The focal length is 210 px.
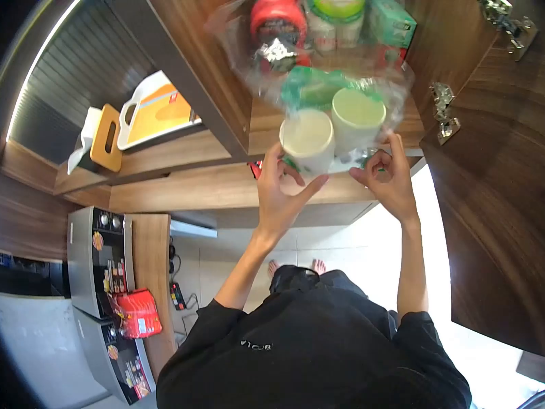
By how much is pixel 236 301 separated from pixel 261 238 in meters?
0.147

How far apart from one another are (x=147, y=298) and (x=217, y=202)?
0.574m

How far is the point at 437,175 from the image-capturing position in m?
0.276

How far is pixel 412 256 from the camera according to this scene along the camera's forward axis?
11.16 inches

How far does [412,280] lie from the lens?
11.58 inches

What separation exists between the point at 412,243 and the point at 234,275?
308mm

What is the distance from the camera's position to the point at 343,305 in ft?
1.400

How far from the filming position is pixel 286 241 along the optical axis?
150.0 centimetres

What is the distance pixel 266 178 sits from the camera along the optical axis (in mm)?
298

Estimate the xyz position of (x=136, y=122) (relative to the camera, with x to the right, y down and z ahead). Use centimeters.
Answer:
(-46.5, -26.8, 55.4)

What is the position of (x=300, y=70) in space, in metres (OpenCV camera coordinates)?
(0.027, -0.149, 0.197)

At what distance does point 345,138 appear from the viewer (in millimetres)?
261

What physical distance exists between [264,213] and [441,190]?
306mm

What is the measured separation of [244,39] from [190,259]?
5.427 ft

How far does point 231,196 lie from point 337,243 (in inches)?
37.59

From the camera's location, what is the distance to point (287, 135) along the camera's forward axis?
263 mm

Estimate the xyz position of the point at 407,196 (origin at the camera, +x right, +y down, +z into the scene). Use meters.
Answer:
(0.196, -0.011, 0.260)

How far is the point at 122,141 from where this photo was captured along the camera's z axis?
459 mm
